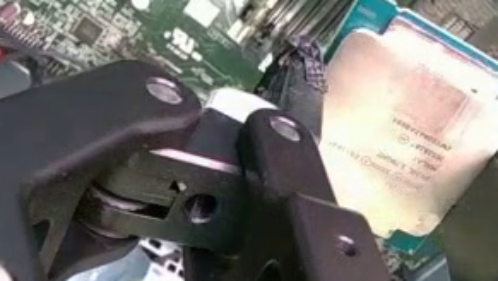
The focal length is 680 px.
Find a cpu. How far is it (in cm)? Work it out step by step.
Position in the image: (432, 113)
Edge pixels: (326, 82), (478, 171)
Span in the image = sqrt((478 - 326)**2 + (171 - 82)**2) = 176 px
Actual span ~ 4.1 cm
Depth = focal length * actual span / span in the image = 680 * 4.1 / 176 = 15.8 cm
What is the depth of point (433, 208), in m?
0.163
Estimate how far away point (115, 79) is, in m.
0.105
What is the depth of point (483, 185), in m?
0.156
